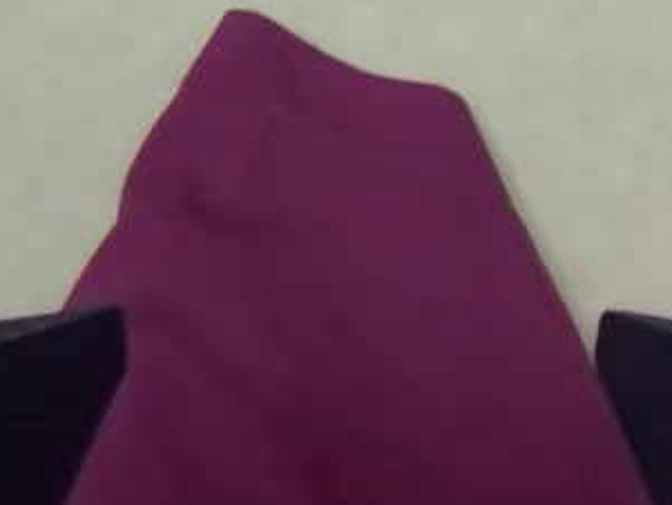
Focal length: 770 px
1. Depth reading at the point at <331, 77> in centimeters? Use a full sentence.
The point at <331, 77> appears at a camera distance of 18.7 centimetres.
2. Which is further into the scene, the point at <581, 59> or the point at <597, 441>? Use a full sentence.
Between the point at <581, 59> and the point at <597, 441>, the object deeper in the scene is the point at <581, 59>.
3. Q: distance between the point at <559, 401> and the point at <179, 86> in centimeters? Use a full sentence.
The estimated distance from the point at <179, 86> to the point at <559, 401> is 12.3 centimetres.
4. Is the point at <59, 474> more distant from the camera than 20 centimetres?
No.
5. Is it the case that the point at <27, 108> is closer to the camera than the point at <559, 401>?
No.
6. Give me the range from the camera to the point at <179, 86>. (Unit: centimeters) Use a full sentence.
The depth of the point at <179, 86> is 19.6 centimetres.
